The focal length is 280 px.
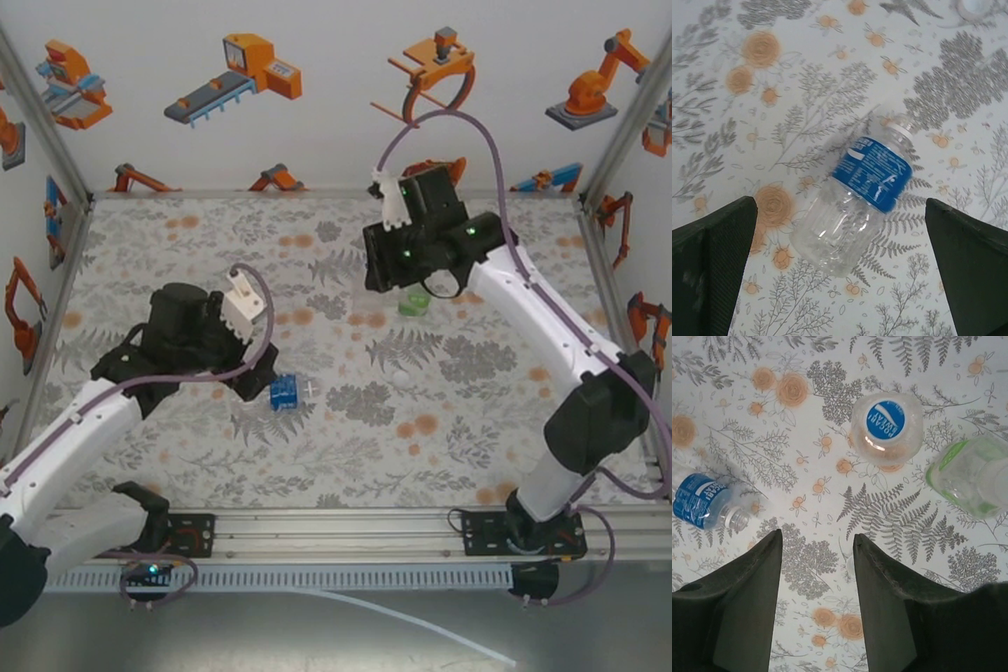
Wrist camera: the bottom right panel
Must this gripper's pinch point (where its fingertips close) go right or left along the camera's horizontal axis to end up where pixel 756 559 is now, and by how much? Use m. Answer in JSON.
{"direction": "left", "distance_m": 0.018}

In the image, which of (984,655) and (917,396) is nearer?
(984,655)

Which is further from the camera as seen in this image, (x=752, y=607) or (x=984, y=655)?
(x=752, y=607)

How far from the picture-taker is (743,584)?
7.6 cm

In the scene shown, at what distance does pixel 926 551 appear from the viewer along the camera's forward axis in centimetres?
35.1

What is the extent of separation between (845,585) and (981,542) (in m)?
0.178

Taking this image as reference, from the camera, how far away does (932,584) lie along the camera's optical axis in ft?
0.276

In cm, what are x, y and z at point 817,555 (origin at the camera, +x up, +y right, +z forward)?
(-7.0, -3.0, 37.4)

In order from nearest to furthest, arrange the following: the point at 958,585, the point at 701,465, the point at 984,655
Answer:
the point at 984,655 → the point at 958,585 → the point at 701,465

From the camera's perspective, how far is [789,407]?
348mm

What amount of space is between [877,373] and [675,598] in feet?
1.109

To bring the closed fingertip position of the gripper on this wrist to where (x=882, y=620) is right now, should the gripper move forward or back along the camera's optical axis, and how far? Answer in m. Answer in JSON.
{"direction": "back", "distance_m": 0.069}

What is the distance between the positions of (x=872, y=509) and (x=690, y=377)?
1.002ft

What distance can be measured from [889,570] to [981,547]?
293 millimetres

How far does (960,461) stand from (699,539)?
14.34 inches

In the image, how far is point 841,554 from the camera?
1.210 ft

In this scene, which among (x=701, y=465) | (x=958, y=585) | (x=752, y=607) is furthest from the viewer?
(x=701, y=465)

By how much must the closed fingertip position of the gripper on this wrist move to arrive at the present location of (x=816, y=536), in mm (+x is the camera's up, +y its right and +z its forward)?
(-25, -20, 221)

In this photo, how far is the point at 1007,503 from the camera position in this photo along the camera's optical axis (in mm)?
179

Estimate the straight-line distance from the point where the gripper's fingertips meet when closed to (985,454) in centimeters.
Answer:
13.7

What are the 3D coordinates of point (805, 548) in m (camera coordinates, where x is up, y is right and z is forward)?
(-0.061, -0.047, 0.375)

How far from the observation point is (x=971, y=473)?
0.661ft

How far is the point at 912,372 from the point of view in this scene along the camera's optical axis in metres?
0.321

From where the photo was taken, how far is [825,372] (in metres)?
0.334

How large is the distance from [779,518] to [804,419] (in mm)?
136

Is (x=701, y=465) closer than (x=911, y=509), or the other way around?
(x=911, y=509)

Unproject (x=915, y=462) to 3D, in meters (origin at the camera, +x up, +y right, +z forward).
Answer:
(0.050, 0.090, 0.336)
